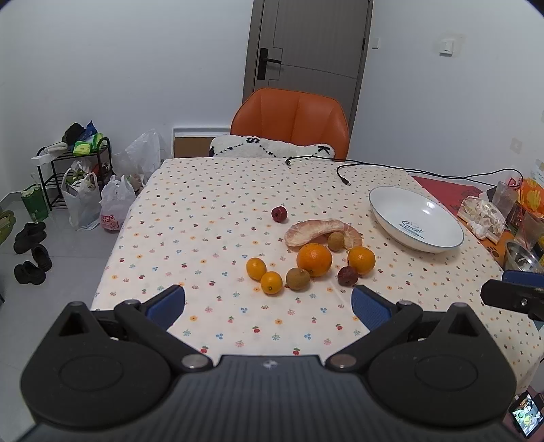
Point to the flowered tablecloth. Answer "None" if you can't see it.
column 211, row 238

